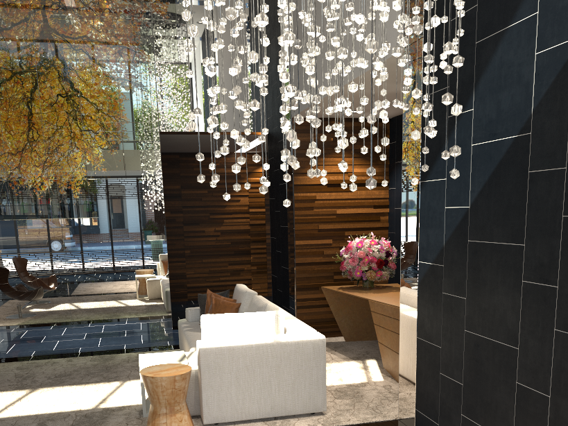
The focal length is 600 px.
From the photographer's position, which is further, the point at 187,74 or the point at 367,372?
the point at 367,372

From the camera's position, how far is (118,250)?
8.54 m

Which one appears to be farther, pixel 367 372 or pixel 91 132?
pixel 91 132

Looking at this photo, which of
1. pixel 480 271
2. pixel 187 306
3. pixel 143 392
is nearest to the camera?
pixel 480 271

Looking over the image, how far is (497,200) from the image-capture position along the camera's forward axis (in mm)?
3415

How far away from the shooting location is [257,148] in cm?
1125

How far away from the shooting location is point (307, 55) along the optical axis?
3226mm

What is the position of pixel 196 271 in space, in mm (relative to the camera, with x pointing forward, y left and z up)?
(11697, 1705, -1139)

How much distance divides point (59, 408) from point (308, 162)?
4237 millimetres

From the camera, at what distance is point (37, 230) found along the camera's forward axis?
8284 millimetres

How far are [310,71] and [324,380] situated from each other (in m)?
2.73

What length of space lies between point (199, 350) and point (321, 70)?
334cm

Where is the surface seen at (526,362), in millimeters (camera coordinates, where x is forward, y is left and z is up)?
(3094, -1291, -785)

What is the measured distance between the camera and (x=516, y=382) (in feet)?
10.4

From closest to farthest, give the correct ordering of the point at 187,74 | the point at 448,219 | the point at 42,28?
the point at 187,74 → the point at 448,219 → the point at 42,28

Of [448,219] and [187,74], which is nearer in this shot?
[187,74]

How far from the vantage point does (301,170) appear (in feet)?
25.4

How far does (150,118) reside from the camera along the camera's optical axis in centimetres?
777

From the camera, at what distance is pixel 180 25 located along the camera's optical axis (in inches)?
346

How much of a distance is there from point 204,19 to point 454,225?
191 cm

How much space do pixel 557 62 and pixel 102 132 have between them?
5801 millimetres

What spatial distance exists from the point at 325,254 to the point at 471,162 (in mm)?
4246

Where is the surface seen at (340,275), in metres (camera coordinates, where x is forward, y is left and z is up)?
(7.88, -0.75, -0.81)
